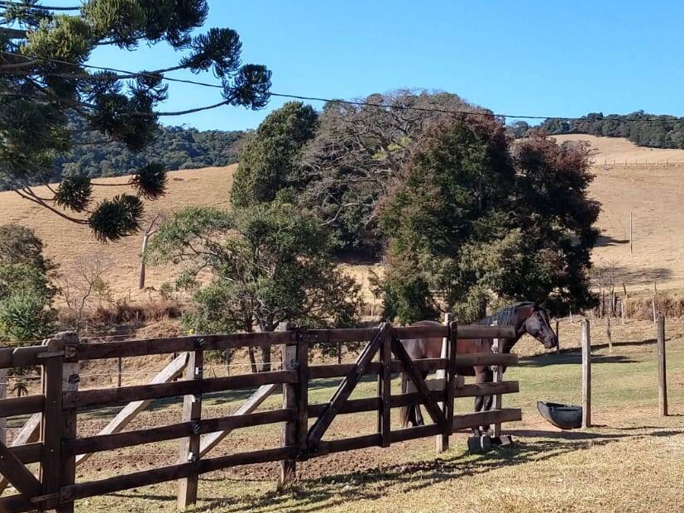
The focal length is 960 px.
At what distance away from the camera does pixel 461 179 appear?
3572 cm

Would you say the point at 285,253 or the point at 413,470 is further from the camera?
the point at 285,253

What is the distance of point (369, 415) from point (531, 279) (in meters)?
17.5

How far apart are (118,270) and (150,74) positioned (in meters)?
38.6

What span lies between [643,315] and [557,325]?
229 inches

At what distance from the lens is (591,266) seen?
37018 millimetres

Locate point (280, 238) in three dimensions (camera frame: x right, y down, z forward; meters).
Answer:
(-1.80, -0.53, 28.22)

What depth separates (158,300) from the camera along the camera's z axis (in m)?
44.6

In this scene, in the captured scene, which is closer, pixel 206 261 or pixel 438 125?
pixel 206 261

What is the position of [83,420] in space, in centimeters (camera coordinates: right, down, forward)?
(-549, 348, 2068)

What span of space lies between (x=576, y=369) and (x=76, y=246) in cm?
4539

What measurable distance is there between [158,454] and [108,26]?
11.0 m

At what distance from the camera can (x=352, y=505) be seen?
8.08 m

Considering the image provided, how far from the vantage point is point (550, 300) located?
113 feet

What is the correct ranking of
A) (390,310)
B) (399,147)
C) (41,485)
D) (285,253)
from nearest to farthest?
(41,485)
(285,253)
(390,310)
(399,147)

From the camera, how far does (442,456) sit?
1102 cm

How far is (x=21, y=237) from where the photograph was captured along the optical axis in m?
39.1

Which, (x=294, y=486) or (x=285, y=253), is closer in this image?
(x=294, y=486)

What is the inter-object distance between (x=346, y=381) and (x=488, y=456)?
228 cm

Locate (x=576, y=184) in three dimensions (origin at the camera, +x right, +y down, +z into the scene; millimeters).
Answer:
(9048, -2797, 36842)

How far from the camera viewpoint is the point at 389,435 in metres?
10.4

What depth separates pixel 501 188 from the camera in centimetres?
3602

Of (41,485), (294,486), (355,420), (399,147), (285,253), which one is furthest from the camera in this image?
(399,147)
